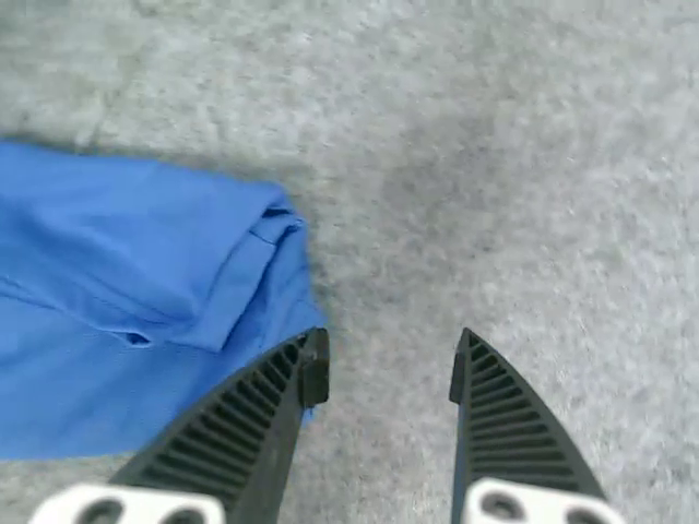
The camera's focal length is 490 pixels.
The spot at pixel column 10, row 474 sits 8.3 inches from the camera.
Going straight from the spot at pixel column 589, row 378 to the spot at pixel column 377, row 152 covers 6.4 inches.
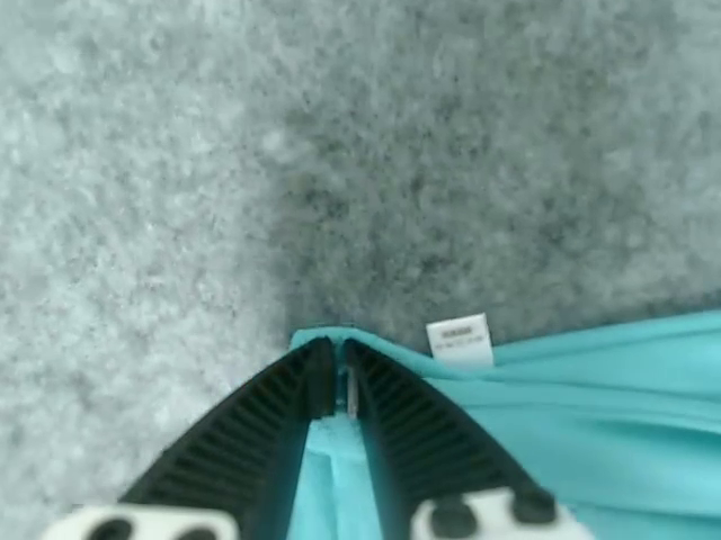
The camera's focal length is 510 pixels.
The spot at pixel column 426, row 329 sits 4.7 inches from the camera.
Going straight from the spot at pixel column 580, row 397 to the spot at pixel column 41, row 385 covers 5.1 inches.
